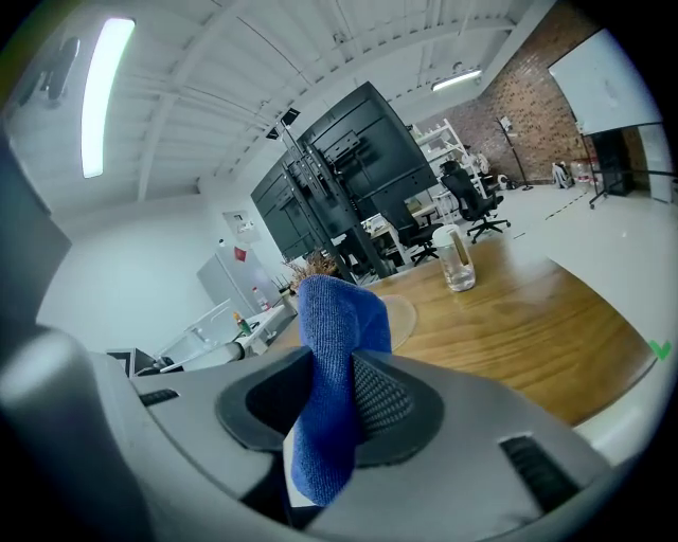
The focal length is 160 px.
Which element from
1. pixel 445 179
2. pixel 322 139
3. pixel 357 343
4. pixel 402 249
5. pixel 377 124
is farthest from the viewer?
pixel 402 249

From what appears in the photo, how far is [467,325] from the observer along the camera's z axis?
0.257 metres

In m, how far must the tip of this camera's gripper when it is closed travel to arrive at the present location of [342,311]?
0.026

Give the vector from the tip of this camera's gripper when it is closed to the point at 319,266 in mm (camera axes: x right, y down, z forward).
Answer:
(-67, -64, 566)

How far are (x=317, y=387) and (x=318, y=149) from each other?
0.972 metres

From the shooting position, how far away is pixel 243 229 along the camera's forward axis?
225.2cm

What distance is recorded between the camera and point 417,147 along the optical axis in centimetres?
63.1

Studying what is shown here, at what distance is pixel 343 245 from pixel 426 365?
212.9 centimetres

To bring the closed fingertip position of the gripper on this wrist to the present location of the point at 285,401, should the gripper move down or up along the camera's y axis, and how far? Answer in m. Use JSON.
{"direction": "down", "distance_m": 0.020}

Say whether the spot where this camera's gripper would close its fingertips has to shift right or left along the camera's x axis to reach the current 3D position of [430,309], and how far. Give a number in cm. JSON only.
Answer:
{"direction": "right", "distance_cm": 24.2}

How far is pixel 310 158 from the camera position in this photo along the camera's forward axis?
2.542 feet

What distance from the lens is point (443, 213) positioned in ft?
8.374

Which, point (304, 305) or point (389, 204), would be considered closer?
point (304, 305)

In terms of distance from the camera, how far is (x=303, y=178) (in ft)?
2.793

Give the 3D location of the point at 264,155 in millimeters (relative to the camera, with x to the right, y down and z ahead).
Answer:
(-1245, -1963, 2274)

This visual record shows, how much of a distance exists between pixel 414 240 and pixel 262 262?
7.414 feet

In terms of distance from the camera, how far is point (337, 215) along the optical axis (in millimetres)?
911

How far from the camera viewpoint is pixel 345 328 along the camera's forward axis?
0.350 ft

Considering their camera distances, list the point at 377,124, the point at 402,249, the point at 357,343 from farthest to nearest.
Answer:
the point at 402,249, the point at 377,124, the point at 357,343

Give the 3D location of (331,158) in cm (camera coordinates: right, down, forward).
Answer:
(-3.0, -57.7, 73.5)

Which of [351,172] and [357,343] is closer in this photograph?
[357,343]

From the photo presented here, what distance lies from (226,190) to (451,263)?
3.054 metres

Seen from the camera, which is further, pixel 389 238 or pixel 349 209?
pixel 389 238

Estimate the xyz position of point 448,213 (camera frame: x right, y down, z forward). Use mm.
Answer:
(2083, -1038, 2538)

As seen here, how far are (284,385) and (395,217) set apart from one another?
2.412m

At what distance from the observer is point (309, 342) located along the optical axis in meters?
0.103

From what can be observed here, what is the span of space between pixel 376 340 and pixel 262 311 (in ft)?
6.120
